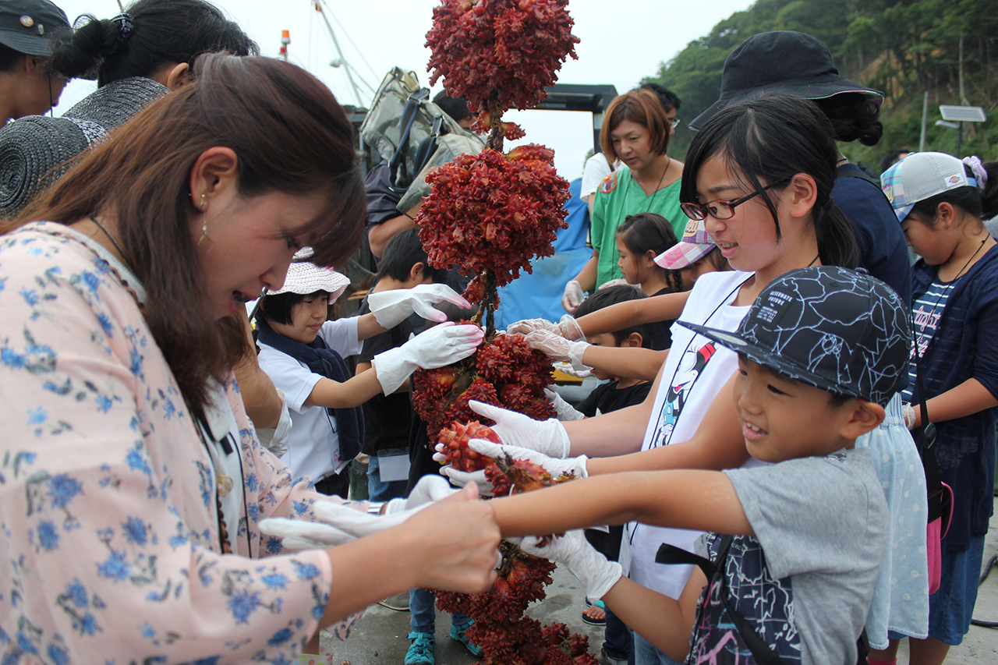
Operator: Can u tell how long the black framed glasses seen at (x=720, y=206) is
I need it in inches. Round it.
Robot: It's 6in long.
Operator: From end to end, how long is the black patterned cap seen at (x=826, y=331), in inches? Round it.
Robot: Roughly 10in.
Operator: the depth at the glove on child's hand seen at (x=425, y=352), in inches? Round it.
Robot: The camera is 50in from the glove on child's hand seen at (x=425, y=352).
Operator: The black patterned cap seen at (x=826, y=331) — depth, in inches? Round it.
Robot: Maybe 31in.
